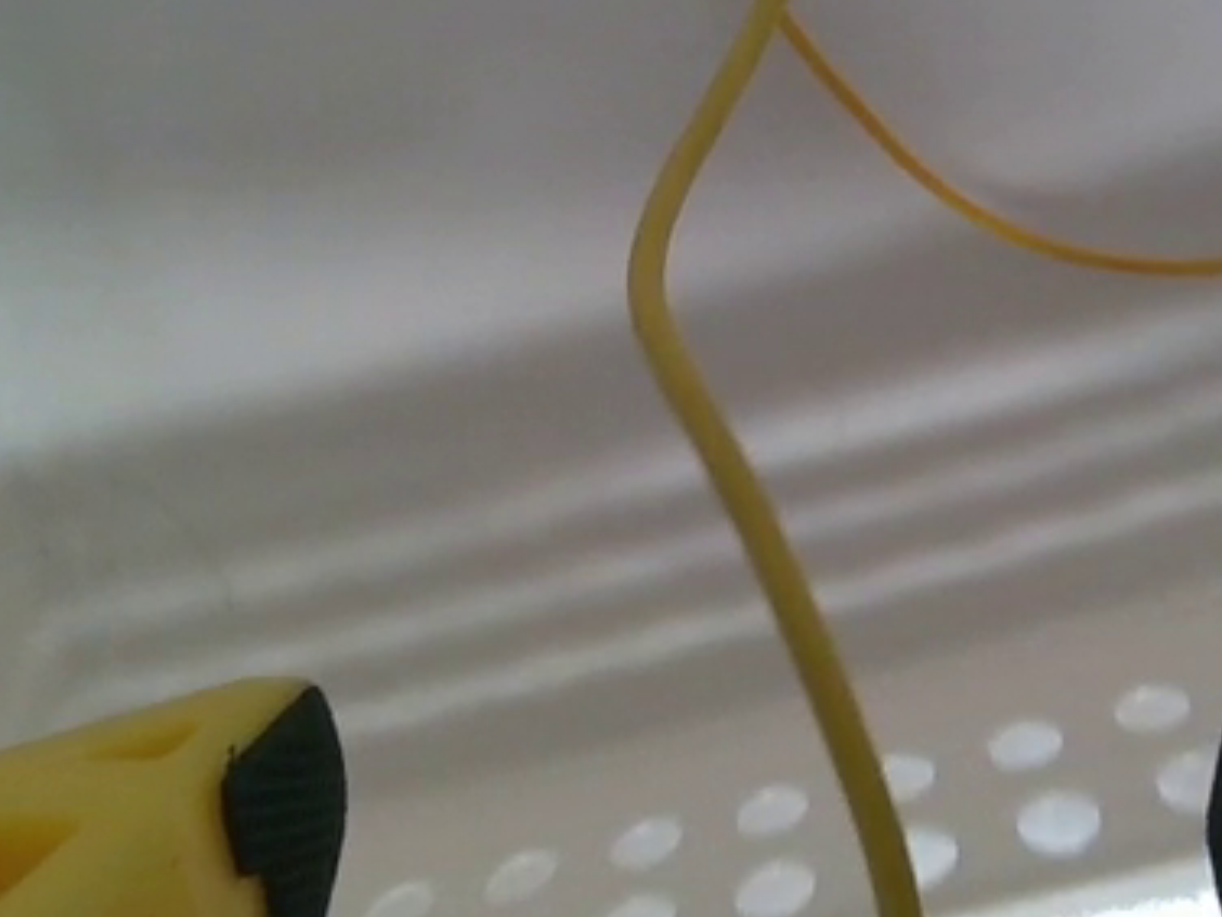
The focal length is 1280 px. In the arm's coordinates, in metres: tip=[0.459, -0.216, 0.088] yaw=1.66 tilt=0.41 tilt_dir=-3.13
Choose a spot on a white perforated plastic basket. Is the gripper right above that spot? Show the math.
White perforated plastic basket: at (212, 118)
Where the gripper would land: (754, 532)
Offset right in the image ≈ -0.068 m
Offset up in the image ≈ 0.051 m
Image right, in the arm's axes = (cos(yaw), sin(yaw)) = (cos(1.66), sin(1.66)) = (-0.089, 0.996)
Image up, in the arm's axes = (-sin(yaw), cos(yaw)) = (-0.996, -0.089)
Move = offset right · image right + offset up · image up = -0.068 · (-0.089, 0.996) + 0.051 · (-0.996, -0.089) = (-0.045, -0.072) m
Goal = tip + move = (0.459, -0.216) + (-0.045, -0.072) = (0.414, -0.288) m
Length of the move = √((-0.045)² + (-0.072)²) = 0.085 m
Lined up (within 0.02 m)? 0.085 ≥ 0.02, so no
